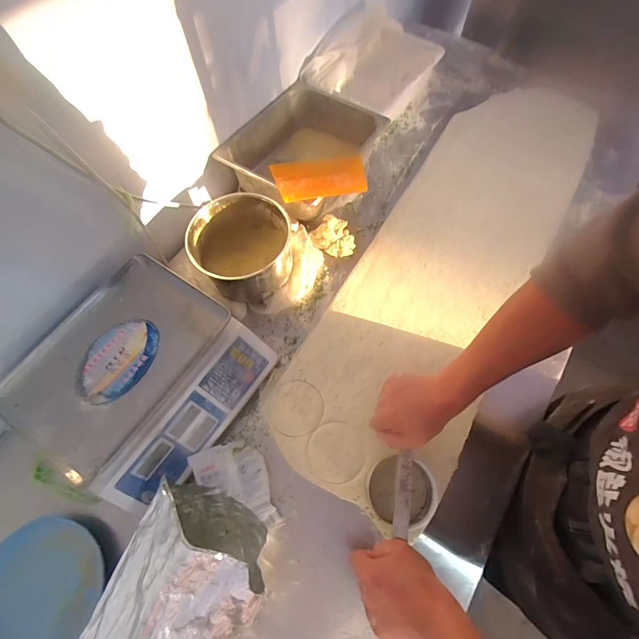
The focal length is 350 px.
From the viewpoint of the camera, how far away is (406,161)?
893 mm

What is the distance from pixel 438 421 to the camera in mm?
509

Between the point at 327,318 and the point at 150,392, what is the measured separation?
0.339 meters

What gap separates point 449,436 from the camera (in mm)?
621

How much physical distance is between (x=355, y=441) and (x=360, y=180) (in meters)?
0.494

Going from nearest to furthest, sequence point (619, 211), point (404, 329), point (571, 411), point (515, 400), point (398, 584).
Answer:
point (619, 211) < point (398, 584) < point (571, 411) < point (404, 329) < point (515, 400)

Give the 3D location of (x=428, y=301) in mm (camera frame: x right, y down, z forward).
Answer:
(225, -36, 731)

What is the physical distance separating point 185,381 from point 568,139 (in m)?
1.189

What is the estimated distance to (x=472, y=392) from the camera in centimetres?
48.8

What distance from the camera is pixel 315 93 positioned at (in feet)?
2.807

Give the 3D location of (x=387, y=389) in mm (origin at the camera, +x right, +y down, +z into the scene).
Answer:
(106, 109, 551)

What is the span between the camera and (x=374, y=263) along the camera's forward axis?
75.5cm

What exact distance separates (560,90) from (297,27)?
798 millimetres

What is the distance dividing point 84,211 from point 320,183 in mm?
421

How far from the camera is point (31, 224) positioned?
23.05 inches

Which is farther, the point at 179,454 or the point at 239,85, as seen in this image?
the point at 239,85

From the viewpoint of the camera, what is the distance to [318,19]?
94.0 cm

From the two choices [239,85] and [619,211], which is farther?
[239,85]

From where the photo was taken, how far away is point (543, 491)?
0.470 m

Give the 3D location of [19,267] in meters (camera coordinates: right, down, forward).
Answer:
(-0.534, -0.093, 0.629)

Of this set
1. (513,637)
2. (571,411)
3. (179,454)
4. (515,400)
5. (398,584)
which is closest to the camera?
(398,584)

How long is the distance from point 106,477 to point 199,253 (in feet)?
1.397

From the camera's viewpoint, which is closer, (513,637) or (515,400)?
(515,400)
